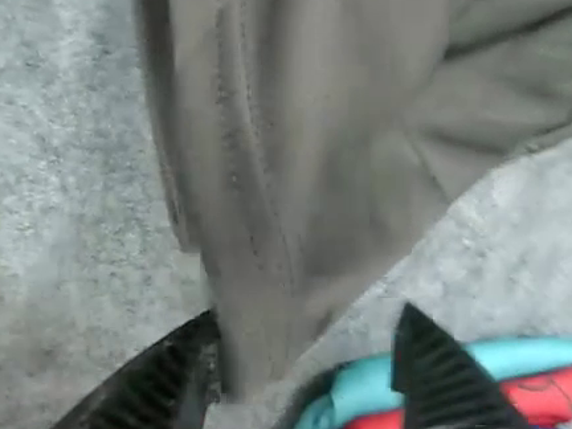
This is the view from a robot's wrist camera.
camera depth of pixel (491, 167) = 22.5cm
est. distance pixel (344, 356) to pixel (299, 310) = 4.0cm
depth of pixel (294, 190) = 19.5cm
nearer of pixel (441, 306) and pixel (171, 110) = pixel (171, 110)
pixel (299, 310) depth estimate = 21.4cm
